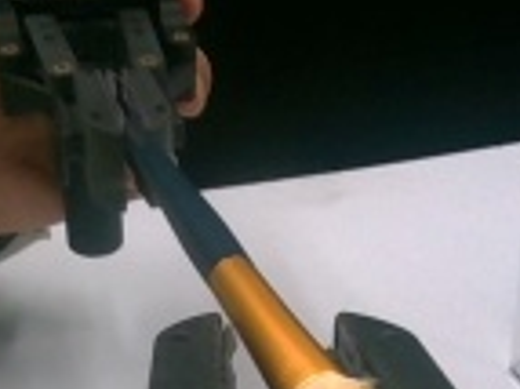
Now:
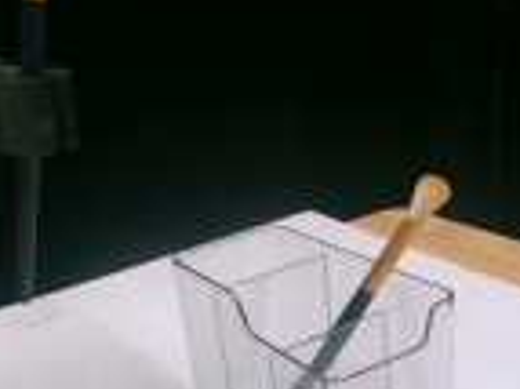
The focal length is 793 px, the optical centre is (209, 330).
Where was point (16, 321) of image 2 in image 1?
[294, 196]
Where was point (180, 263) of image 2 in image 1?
out of view
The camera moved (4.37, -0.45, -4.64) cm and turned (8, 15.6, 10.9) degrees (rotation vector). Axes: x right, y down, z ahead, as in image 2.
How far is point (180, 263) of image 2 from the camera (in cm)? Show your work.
Same point in image 1: out of view, so can't triangulate
Depth by eye ≈ 37.3 cm
